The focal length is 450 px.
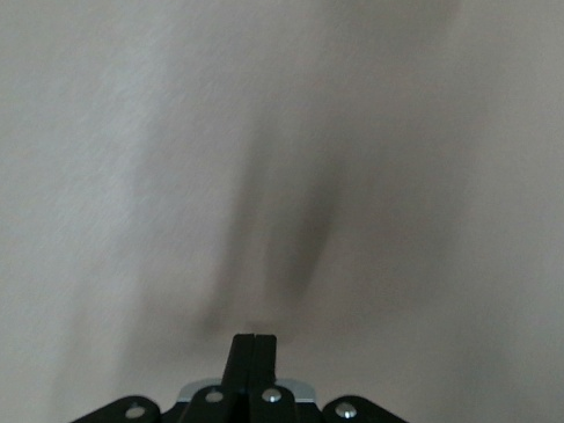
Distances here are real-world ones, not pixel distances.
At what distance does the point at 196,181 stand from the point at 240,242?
2.9 cm

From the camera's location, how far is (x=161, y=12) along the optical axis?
16.1 cm

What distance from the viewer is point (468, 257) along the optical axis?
0.185 meters

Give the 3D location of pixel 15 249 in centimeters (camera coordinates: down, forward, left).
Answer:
(1.4, 16.7, 10.0)

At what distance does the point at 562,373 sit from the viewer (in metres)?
0.196

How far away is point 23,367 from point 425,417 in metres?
0.163

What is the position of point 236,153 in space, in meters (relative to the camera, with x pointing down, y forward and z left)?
(-0.022, 0.170, 0.017)

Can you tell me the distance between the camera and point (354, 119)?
173 millimetres

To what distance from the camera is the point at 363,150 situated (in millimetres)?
174

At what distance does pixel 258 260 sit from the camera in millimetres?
177

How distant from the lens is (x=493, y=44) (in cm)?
17.3

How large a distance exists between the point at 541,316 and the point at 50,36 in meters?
0.224

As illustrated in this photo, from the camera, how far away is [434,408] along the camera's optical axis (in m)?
0.189

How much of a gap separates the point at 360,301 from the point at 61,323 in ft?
0.380

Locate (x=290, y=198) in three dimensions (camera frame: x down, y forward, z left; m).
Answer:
(-0.005, 0.174, -0.003)

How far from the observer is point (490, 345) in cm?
19.1

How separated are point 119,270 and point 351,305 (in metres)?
0.092

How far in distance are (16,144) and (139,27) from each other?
0.204 ft
